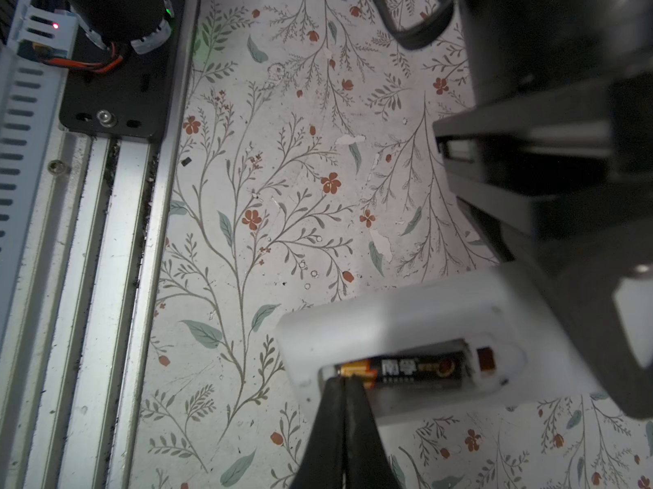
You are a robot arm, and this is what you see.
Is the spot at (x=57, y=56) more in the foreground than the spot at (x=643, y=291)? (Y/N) N.
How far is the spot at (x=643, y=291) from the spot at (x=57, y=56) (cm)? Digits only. 38.1
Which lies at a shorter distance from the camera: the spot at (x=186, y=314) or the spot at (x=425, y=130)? spot at (x=186, y=314)
